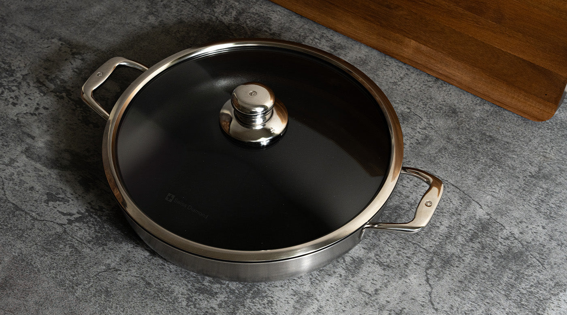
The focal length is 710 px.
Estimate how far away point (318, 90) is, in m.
0.835
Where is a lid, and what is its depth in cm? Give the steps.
Pixel: (256, 171)
Opposite edges: (106, 150), (399, 148)
Span in pixels = √((399 − 106)² + (150 − 148)²) = 293 px
True span ≈ 31.6 cm
Distance from the camera = focal length × true span / span in pixels = 710 × 31.6 / 293 = 76.6 cm
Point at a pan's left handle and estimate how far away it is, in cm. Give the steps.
Pixel: (101, 79)
Opposite edges: (86, 102), (125, 58)
Span in pixels = √((125 − 86)² + (102 − 58)²) = 59 px
True span ≈ 7.0 cm
Distance from the camera = focal length × true span / span in pixels = 710 × 7.0 / 59 = 84.2 cm
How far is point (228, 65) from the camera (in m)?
0.858
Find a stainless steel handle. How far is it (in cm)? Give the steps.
Pixel: (422, 207)
Opposite edges: (395, 232), (438, 178)
Span in pixels = √((438 − 395)² + (232 − 178)²) = 69 px
True span ≈ 7.3 cm
Distance from the camera = focal length × true span / span in pixels = 710 × 7.3 / 69 = 75.1 cm
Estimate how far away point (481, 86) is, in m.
0.995
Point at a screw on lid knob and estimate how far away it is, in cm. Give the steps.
Pixel: (253, 115)
Opposite edges: (222, 106), (287, 126)
Span in pixels = √((287 − 222)² + (126 − 106)²) = 68 px
True span ≈ 7.3 cm
Distance from the camera = focal length × true span / span in pixels = 710 × 7.3 / 68 = 76.2 cm
